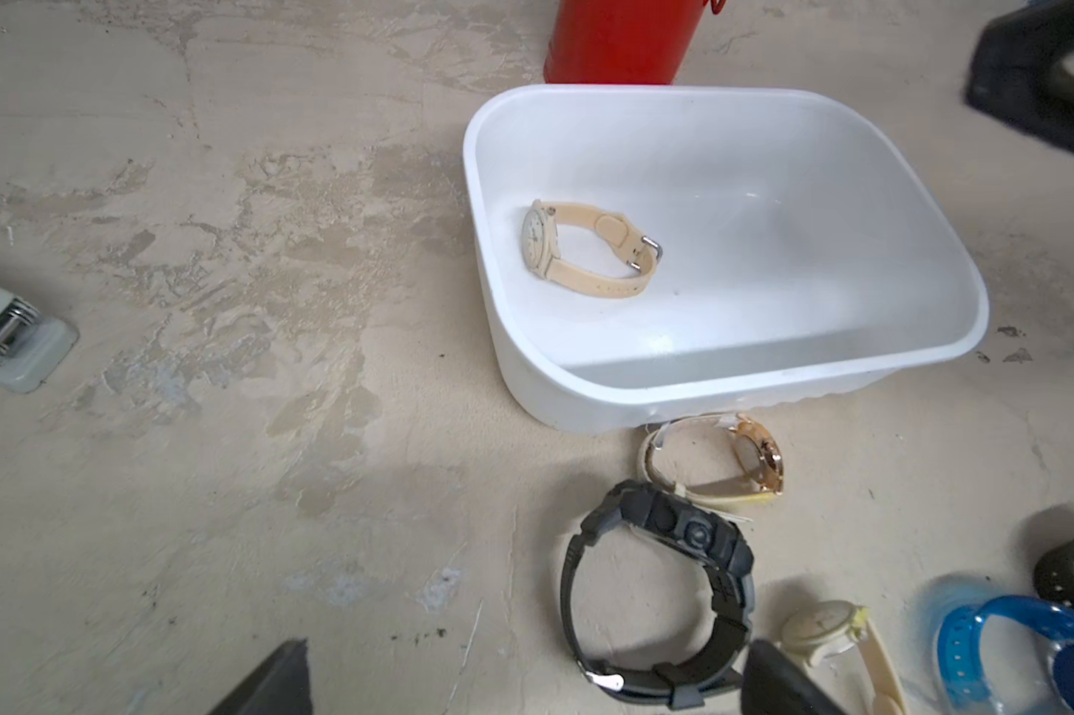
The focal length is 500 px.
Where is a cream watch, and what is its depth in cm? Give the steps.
Location: (633, 247)
Endpoints: (521, 231), (656, 269)
Size in pixels = √((656 − 521)² + (269 − 231)²) = 140 px
Real size ≈ 7.7 cm
Depth = focal length × real size / size in pixels = 500 × 7.7 / 140 = 27.5 cm
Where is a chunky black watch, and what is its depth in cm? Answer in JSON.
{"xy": [697, 532], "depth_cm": 17.5}
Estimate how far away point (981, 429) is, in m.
0.280
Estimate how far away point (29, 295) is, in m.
0.221
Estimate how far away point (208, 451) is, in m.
0.206
